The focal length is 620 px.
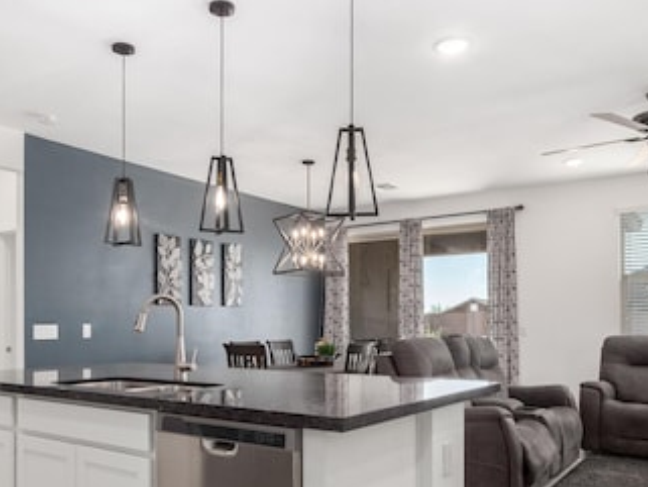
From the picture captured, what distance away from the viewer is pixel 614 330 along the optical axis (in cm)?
621

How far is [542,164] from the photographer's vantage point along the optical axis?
232 inches

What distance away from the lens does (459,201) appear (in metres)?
7.25

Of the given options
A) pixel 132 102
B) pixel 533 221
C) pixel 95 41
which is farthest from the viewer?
pixel 533 221

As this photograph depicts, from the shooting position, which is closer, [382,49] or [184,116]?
[382,49]

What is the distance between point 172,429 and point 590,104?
11.7ft

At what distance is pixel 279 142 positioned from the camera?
16.7 feet

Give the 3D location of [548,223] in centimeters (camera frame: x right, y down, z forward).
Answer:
(235, -19, 667)

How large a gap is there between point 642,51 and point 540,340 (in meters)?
3.74

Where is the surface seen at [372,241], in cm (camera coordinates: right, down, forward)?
(61, 0, 796)

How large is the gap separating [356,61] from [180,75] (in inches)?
40.7

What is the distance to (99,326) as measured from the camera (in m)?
5.14

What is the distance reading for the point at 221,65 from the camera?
3.60 m

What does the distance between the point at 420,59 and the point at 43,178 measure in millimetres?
3072

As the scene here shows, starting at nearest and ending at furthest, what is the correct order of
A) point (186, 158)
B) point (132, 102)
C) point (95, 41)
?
point (95, 41)
point (132, 102)
point (186, 158)

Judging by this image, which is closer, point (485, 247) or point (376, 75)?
point (376, 75)

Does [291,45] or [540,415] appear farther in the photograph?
[540,415]

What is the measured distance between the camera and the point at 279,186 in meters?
6.69

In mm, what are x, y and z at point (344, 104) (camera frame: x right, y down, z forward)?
(127, -907, 4254)

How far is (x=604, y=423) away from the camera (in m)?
5.10

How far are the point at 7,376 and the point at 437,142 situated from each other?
367 cm

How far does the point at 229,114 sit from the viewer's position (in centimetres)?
439

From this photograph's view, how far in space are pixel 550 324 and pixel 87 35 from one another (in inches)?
206
